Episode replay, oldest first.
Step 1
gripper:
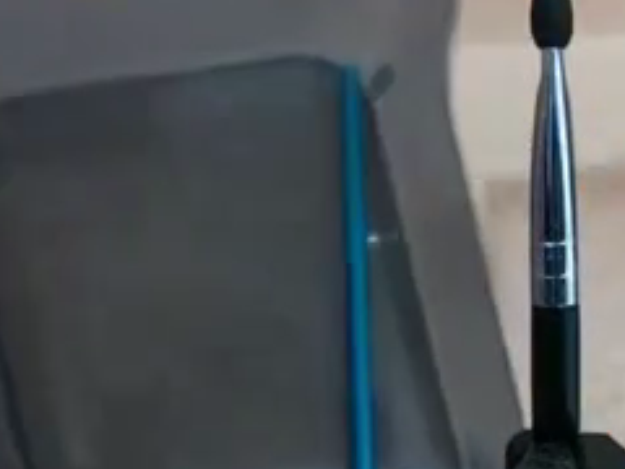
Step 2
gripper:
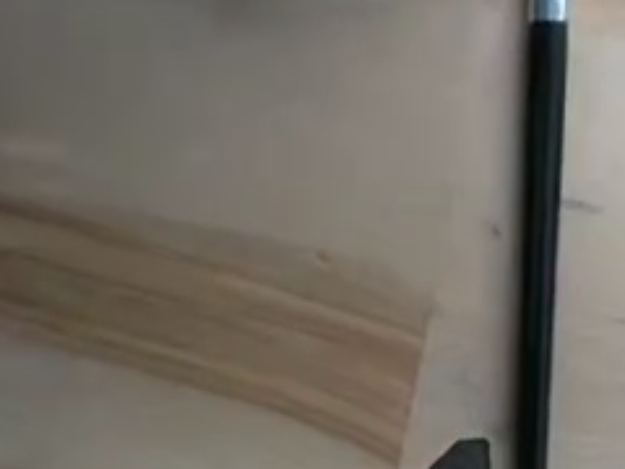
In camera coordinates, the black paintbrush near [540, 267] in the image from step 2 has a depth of 13.4 centimetres.
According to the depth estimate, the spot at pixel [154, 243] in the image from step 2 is 13.9 centimetres from the camera.
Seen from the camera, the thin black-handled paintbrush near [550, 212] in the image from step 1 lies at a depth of 10.3 centimetres.
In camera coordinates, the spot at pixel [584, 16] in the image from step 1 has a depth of 28.5 centimetres.
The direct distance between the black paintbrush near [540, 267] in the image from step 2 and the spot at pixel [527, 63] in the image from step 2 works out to 3.3 centimetres.
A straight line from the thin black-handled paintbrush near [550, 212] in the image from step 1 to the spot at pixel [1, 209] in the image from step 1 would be 19.5 centimetres long.
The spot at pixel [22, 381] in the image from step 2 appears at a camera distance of 14.1 centimetres.
